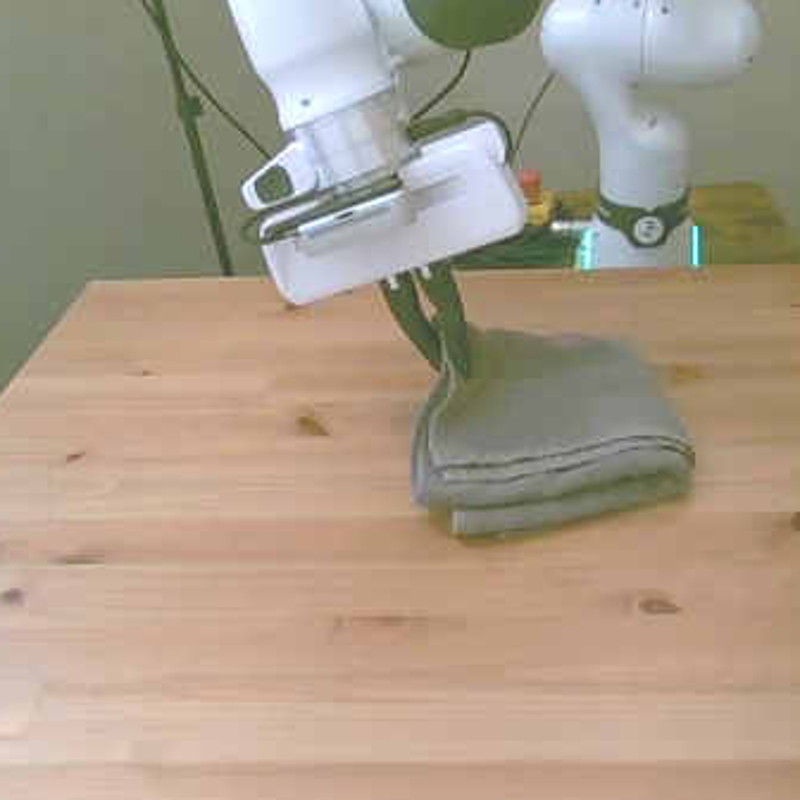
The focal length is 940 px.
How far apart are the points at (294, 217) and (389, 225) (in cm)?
7.1
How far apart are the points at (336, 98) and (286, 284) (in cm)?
15.7
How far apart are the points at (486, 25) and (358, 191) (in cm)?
14.6
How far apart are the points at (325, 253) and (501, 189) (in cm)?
14.5
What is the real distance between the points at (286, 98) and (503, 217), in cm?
16.8
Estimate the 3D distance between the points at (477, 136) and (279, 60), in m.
0.141
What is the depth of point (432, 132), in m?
0.666
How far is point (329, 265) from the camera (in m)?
0.708
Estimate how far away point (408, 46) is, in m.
0.662
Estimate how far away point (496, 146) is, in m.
0.663
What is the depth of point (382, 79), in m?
0.652
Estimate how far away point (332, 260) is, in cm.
70.6
